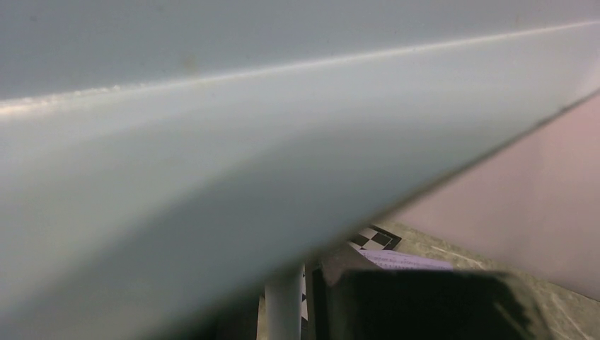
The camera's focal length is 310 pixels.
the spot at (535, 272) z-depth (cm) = 63.9
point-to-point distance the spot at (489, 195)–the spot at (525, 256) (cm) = 14.8
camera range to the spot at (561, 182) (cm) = 56.4
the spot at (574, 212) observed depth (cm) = 56.7
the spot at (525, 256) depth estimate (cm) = 64.3
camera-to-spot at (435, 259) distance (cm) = 64.1
